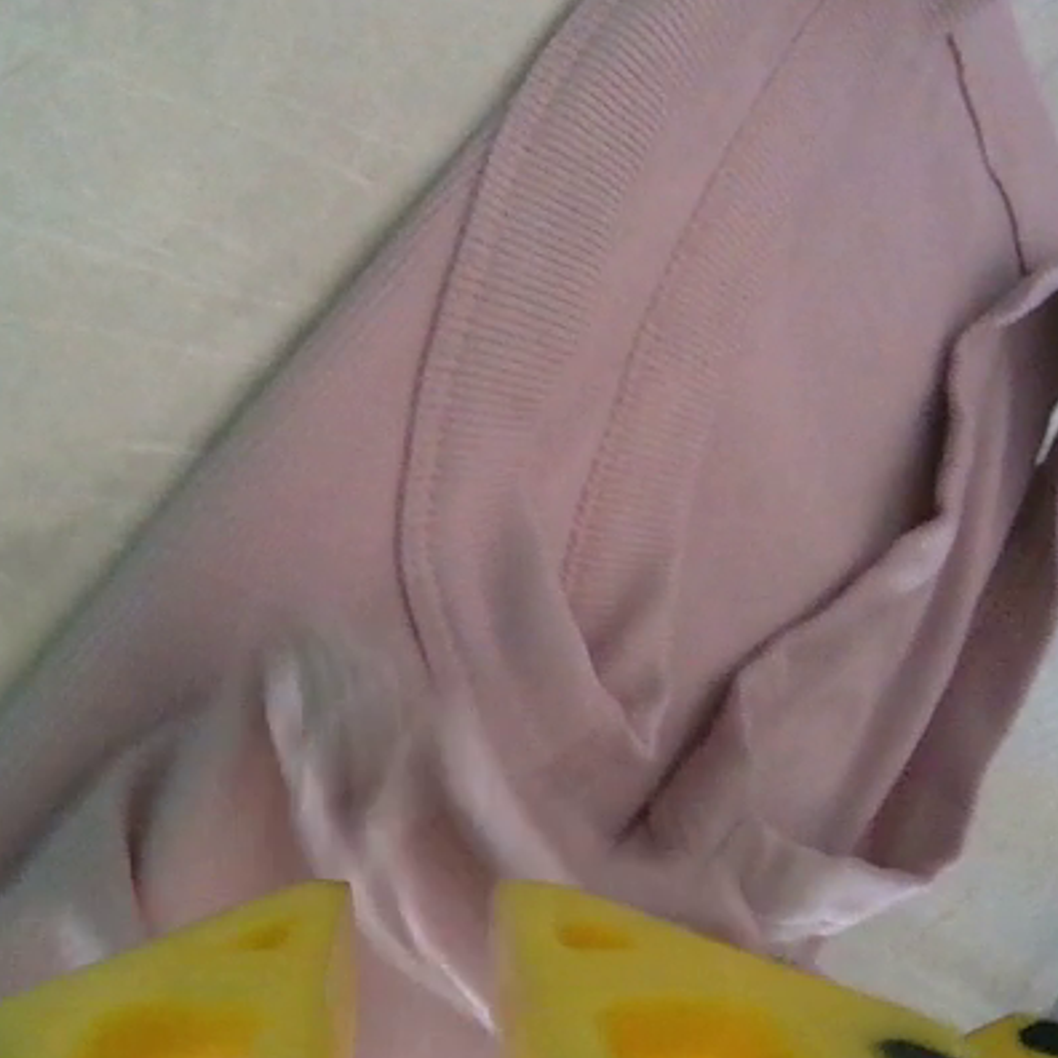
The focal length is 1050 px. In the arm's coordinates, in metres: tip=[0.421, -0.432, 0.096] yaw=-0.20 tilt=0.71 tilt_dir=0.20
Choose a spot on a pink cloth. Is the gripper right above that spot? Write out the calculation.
Pink cloth: pixel (725, 431)
Going straight down, the gripper lands at: (120, 725)
Offset right in the picture ≈ 0.129 m
Offset up in the picture ≈ 0.032 m
Picture right, in the arm's axes = (cos(yaw), sin(yaw)) = (cos(-0.20), sin(-0.20)) = (0.980, -0.199)
Picture up, in the arm's axes = (-sin(yaw), cos(yaw)) = (0.199, 0.980)
Move = offset right × picture right + offset up × picture up = 0.129 × (0.980, -0.199) + 0.032 × (0.199, 0.980) = (0.133, 0.006) m
Target = tip + move = (0.421, -0.432) + (0.133, 0.006) = (0.554, -0.426) m
Length of the move = √(0.133² + 0.006²) = 0.133 m
Lined up (within 0.02 m)? 0.133 ≥ 0.02, so no
